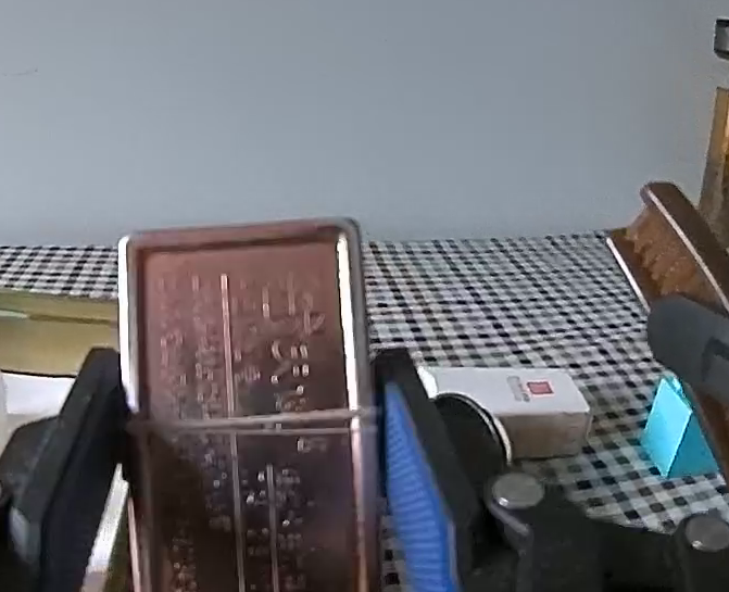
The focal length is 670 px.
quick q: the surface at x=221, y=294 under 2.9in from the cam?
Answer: Nope.
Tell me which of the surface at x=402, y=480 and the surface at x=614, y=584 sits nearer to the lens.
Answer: The surface at x=614, y=584.
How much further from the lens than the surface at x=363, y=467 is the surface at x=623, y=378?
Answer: Approx. 10in.
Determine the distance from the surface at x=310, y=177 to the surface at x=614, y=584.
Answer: Approx. 18in.
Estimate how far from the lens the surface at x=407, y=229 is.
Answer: Approx. 22in.
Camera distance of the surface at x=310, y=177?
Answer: Approx. 20in.
